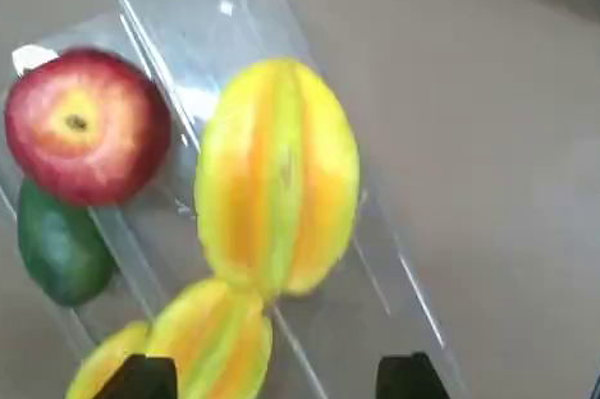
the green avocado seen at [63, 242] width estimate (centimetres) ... 5.0
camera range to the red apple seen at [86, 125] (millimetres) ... 234
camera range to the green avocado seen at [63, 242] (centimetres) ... 31.2
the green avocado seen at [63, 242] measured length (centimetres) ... 9.0
